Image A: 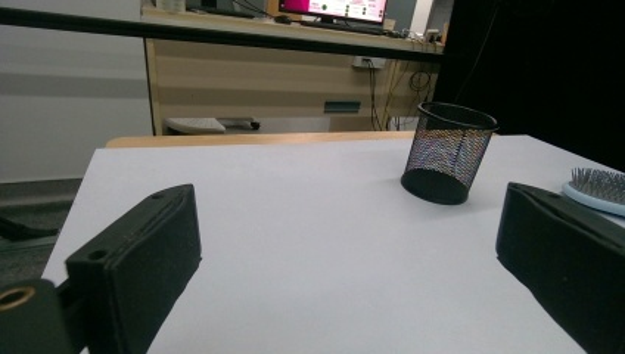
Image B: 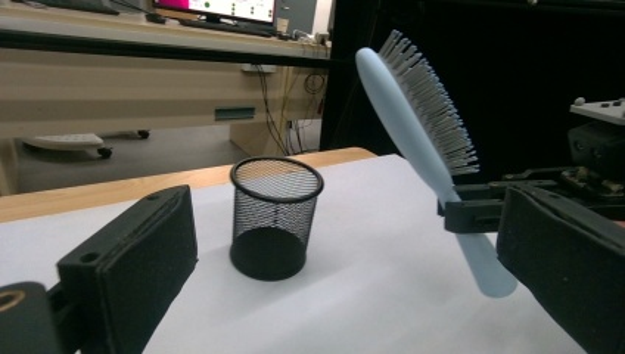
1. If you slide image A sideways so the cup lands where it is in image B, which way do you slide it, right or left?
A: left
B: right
A
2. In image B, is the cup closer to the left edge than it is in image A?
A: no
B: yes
B
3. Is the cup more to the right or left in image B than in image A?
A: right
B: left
B
